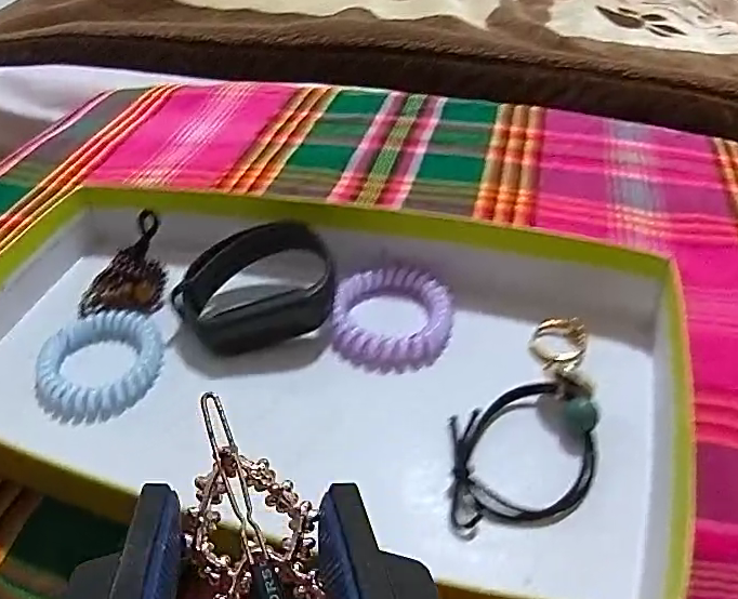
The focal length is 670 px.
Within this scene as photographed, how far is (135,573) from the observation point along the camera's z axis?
0.085 m

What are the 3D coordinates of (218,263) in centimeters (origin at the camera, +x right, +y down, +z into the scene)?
(-6.2, -1.5, 27.0)

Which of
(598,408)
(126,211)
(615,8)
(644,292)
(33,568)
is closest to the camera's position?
(33,568)

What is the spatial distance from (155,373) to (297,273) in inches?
3.17

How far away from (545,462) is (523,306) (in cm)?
7.5

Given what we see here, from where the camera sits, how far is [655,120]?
501 millimetres

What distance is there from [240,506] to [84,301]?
0.194m

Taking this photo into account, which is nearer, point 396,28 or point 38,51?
point 396,28

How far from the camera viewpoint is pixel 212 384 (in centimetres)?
24.3

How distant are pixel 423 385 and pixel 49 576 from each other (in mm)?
145

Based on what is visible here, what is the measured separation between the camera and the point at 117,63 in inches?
25.39

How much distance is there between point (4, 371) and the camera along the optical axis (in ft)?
0.826

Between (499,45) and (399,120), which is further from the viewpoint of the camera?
(499,45)

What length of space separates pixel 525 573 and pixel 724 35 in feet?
2.954

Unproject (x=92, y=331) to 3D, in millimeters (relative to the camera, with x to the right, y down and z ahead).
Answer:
(-115, 13, 261)

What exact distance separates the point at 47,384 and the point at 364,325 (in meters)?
0.127

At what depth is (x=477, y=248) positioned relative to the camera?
0.880ft

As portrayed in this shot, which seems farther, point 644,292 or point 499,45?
point 499,45

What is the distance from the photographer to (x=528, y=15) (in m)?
0.802

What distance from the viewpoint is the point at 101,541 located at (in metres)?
0.192

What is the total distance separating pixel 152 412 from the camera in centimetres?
23.2

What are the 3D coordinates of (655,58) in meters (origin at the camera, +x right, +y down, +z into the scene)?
(0.316, -0.256, 0.638)

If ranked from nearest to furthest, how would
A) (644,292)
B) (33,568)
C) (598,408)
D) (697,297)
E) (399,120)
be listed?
1. (33,568)
2. (598,408)
3. (644,292)
4. (697,297)
5. (399,120)
